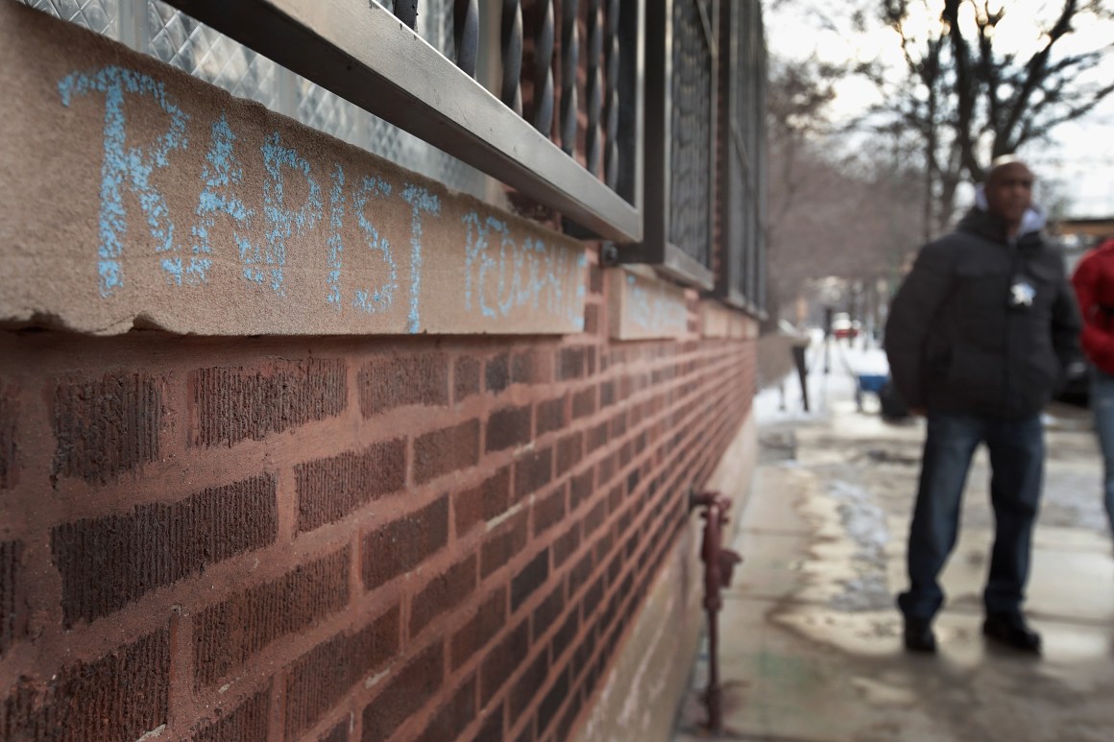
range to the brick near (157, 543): 31.0 inches.
